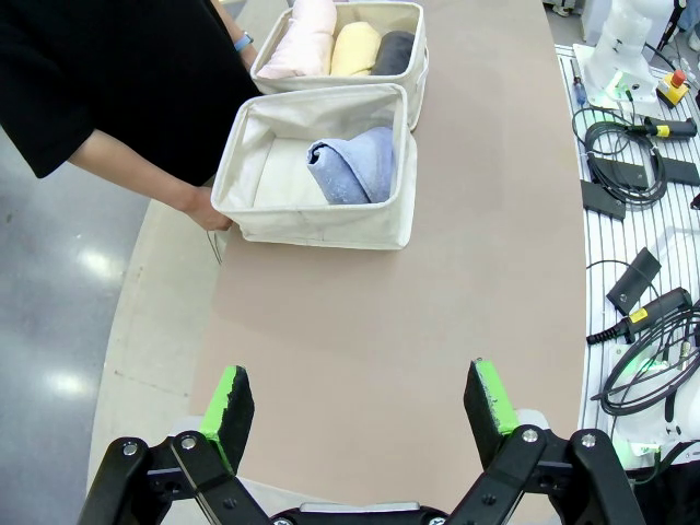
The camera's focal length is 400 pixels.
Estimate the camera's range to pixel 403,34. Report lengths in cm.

64.9 cm

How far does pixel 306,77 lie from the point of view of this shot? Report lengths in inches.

22.9 in

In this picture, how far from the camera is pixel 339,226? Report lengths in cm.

55.8 cm

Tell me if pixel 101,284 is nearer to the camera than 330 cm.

yes

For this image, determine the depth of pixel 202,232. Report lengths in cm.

171.7 cm

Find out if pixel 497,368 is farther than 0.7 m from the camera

no

